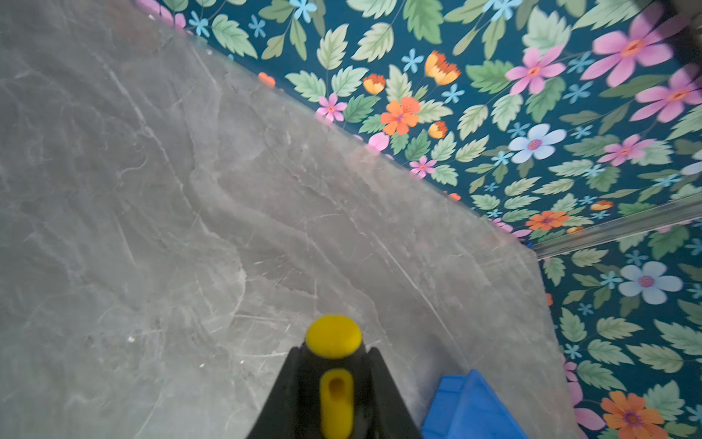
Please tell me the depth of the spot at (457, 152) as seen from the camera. 52.3cm
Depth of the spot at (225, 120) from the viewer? 38.1cm
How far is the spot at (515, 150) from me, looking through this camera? 49.5cm
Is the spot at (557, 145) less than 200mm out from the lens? No
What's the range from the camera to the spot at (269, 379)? 27.9cm
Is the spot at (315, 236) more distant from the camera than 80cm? No
